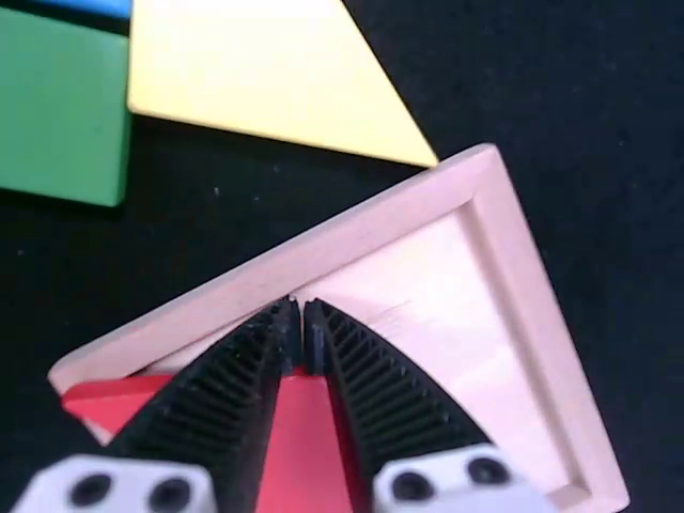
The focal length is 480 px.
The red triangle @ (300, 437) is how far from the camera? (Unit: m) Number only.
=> 0.138
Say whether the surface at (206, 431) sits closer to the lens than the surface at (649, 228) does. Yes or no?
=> yes
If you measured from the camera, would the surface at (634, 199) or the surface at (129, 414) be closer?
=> surface at (129, 414)
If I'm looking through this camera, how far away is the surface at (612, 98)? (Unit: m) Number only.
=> 0.138
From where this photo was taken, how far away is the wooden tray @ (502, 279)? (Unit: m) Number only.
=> 0.140
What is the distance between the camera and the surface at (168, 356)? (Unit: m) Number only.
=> 0.136
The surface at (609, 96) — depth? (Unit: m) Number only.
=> 0.138
